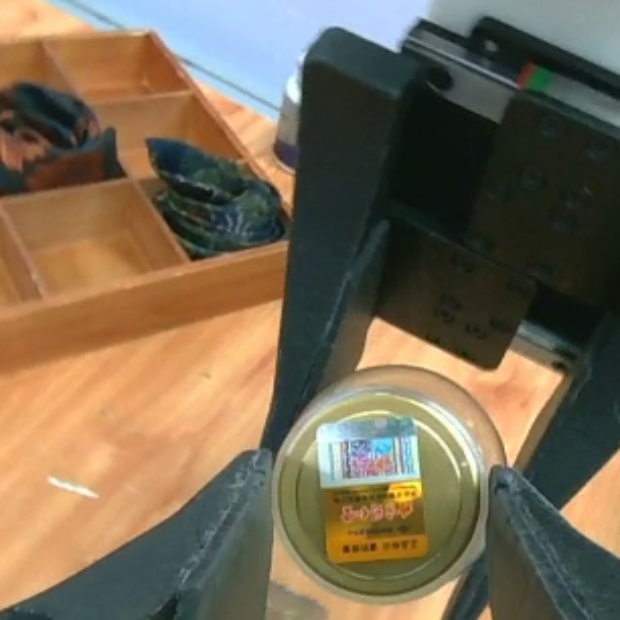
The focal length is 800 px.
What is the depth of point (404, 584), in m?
0.15
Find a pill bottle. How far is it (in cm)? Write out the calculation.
Pixel: (385, 458)
Endpoints: (356, 601), (412, 368)
Apparent size = √((412 - 356)² + (601 - 368)²) = 240 px
Real size ≈ 4.6 cm
Distance from the camera = focal length · real size / apparent size = 800 · 4.6 / 240 = 15.3 cm
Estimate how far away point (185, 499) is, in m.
0.43
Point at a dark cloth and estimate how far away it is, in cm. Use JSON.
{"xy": [35, 134], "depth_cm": 50.6}
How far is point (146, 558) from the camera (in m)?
0.09
